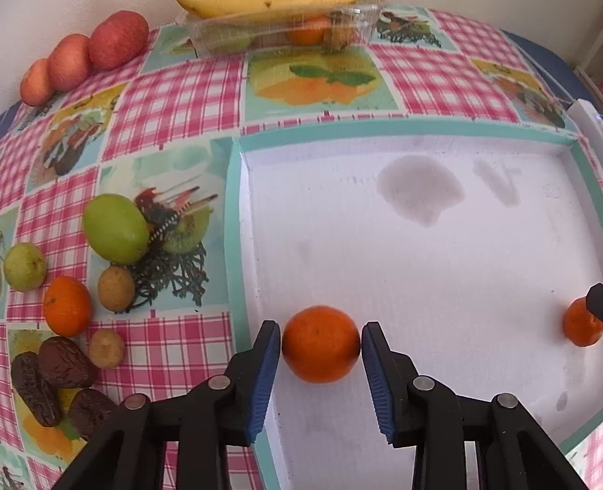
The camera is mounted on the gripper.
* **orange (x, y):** x=320, y=343
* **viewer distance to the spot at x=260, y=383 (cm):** 7.6
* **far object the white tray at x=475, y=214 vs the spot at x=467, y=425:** white tray at x=475, y=214
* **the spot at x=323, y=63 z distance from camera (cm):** 21.2
